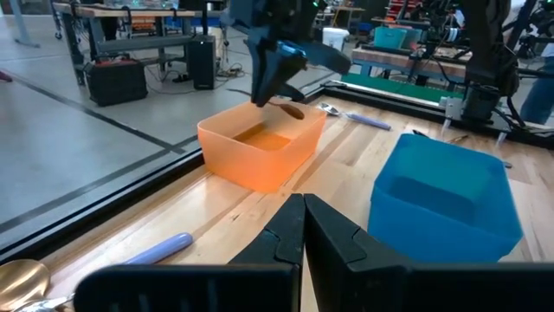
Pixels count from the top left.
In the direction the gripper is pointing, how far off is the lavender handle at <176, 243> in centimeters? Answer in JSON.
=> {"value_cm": 13.3}
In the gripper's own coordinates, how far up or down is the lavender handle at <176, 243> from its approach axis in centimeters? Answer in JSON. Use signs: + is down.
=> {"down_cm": 11.6}
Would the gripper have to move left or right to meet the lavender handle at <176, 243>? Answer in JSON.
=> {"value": "left"}
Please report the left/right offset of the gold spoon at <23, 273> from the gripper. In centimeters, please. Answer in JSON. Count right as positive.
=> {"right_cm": -22.2}
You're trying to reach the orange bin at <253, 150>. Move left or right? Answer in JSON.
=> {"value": "left"}
